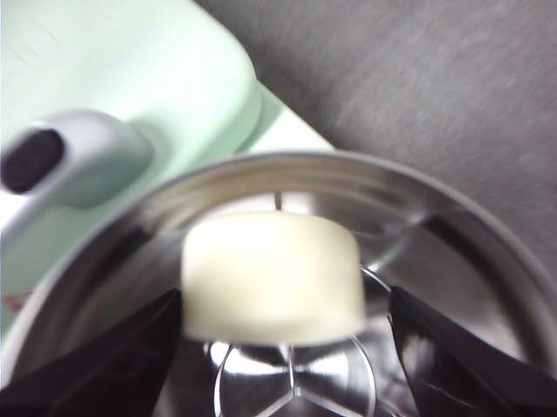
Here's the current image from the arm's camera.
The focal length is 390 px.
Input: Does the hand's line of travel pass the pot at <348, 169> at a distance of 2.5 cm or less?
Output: No.
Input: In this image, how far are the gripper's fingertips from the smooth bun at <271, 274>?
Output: Something like 19 mm.
